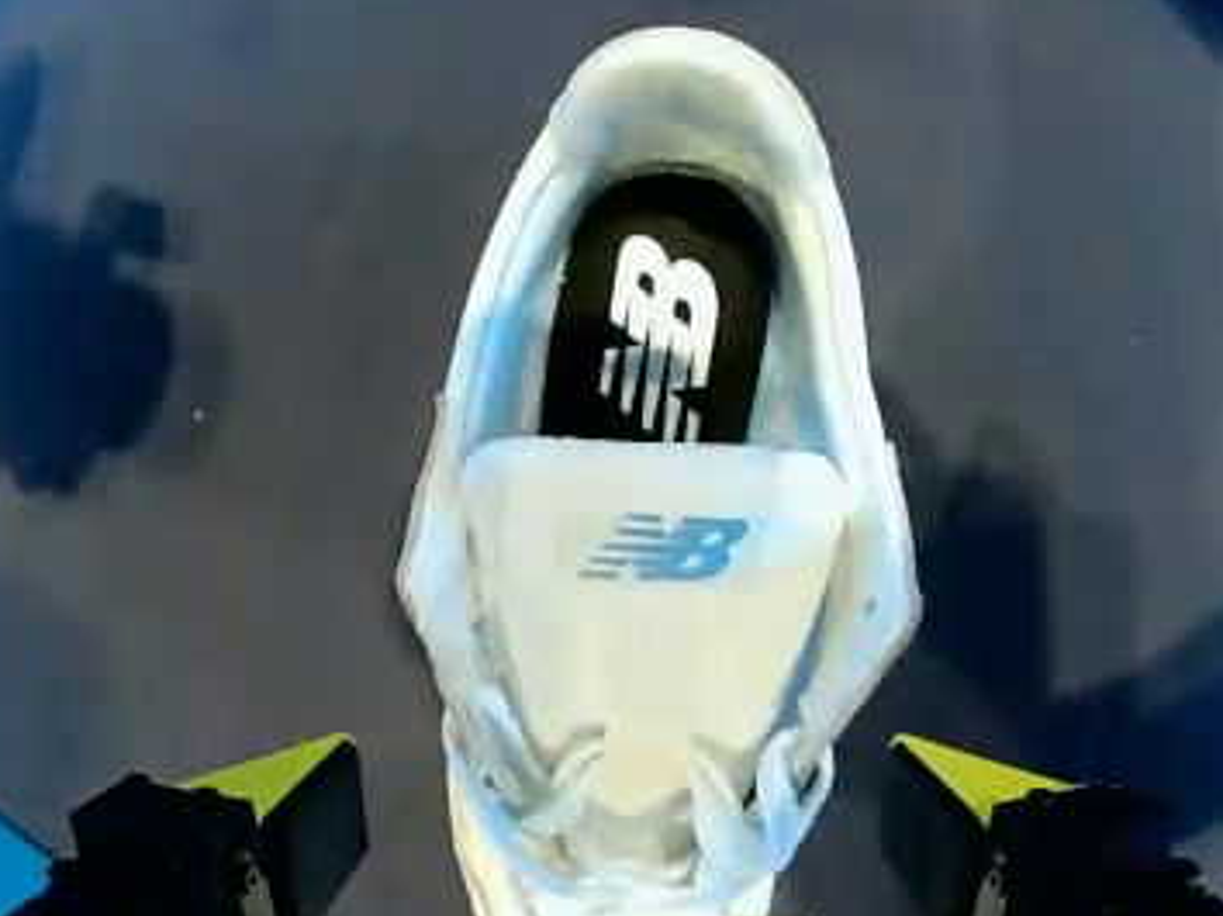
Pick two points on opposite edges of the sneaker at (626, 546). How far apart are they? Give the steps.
Physical span ≈ 9.8 cm
Edge pixels: (400, 593), (904, 489)
Span in the image = √((904 − 400)² + (593 − 489)²) = 515 px
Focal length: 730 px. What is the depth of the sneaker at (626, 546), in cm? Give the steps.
Depth = focal length × physical span ÷ span in the image = 730 × 9.8 ÷ 515 = 13.9 cm
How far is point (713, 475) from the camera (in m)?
0.124
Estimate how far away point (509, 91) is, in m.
0.239
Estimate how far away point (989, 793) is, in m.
0.081
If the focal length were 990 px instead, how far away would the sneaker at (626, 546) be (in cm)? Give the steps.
Depth = focal length × physical span ÷ span in the image = 990 × 9.8 ÷ 515 = 18.8 cm
